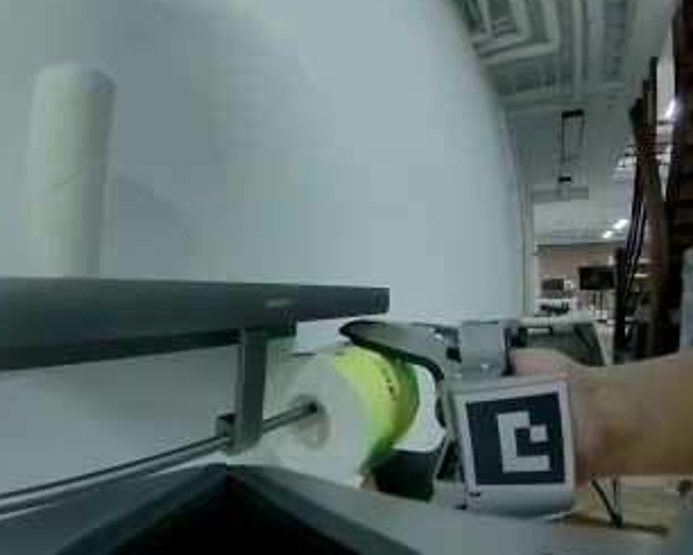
Guess how far the holder bar at 103,476 is from the lens. Report lengths in cm.
=> 10.9
If I'm looking through this camera, how far away is point 12,413? Report lengths in cm.
=> 11.3
Identify whichever of point 438,35 and point 48,313 lies farther from the camera.
=> point 438,35
Determine the distance from the holder bar at 103,476 to point 374,62. Report lengths in cm.
=> 61.5
Camera-wise, point 374,62 or point 503,336, which is closer?
=> point 503,336
Can you tell how far point 318,48 is from the camera? Report lengths in cm.
=> 38.1
